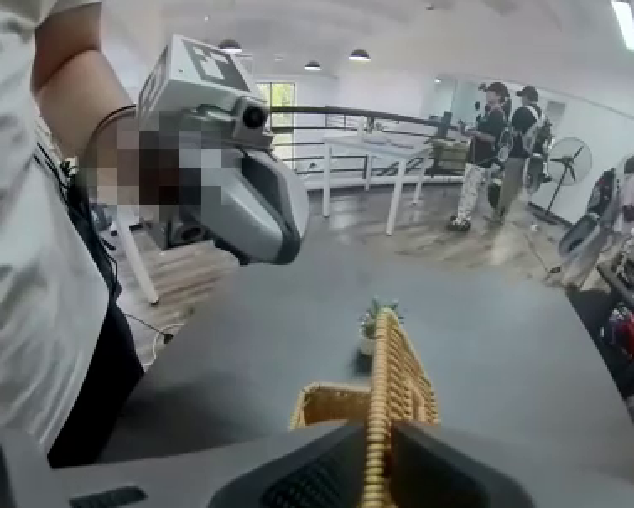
Query: Estimate how far from the lens pixel (346, 349) is. I need it in m. Leave out the unit.
Result: 0.37
Query: For this photo, is pixel (522, 213) or pixel (252, 309) closer to the camera?
Result: pixel (252, 309)
Query: Please compare pixel (411, 99) and pixel (438, 223) and say which is nearer to the camera.
Result: pixel (438, 223)
Query: How far away from the viewer does pixel (314, 178) sit? I need it in m. Leave out the unit.
Result: 3.54
Query: What's the depth of pixel (582, 141) in this frame? I need it in m. Leave out the unit.
Result: 2.65
Query: Distance, pixel (438, 223) to pixel (582, 141)? I need it in m. Leave out the unit.
Result: 3.24
